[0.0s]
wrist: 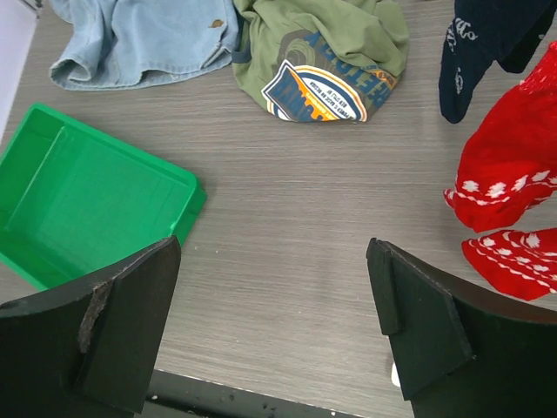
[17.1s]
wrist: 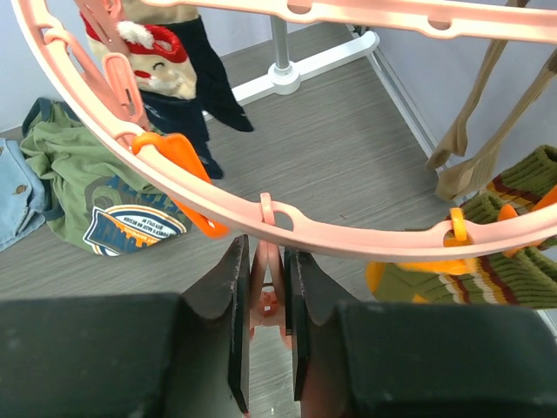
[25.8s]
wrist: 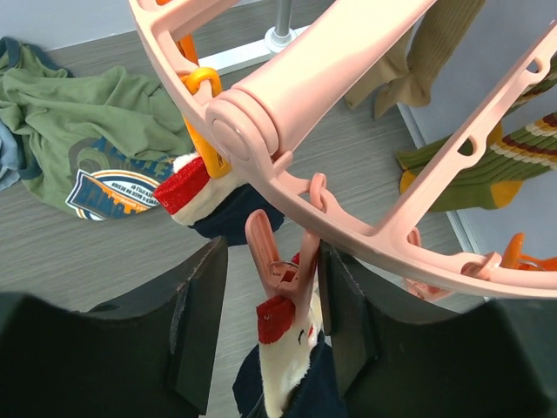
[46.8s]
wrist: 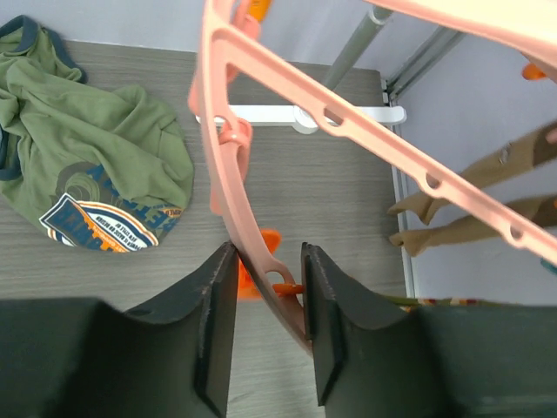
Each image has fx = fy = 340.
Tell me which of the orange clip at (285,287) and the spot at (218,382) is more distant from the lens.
My answer is the orange clip at (285,287).
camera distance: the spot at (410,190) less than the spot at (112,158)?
no
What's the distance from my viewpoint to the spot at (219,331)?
The depth is 9.1 cm.
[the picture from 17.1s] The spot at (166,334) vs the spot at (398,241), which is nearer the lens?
The spot at (166,334) sits closer.
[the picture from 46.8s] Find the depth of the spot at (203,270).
The spot at (203,270) sits about 10.6 cm away.
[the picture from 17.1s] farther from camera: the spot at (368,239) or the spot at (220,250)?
That's the spot at (220,250).
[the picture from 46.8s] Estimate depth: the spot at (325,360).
It's roughly 8.8 cm from the lens.
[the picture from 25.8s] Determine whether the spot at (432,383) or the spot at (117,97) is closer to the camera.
That would be the spot at (432,383).
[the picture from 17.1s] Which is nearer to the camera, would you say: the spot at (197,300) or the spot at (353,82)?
The spot at (197,300) is closer to the camera.
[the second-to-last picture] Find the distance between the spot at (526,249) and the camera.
That's 46.1 cm.
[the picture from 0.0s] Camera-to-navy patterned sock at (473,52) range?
The navy patterned sock at (473,52) sits about 25.9 cm away.
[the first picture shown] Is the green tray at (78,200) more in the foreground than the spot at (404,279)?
no
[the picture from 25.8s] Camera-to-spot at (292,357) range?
15.7 cm, roughly.
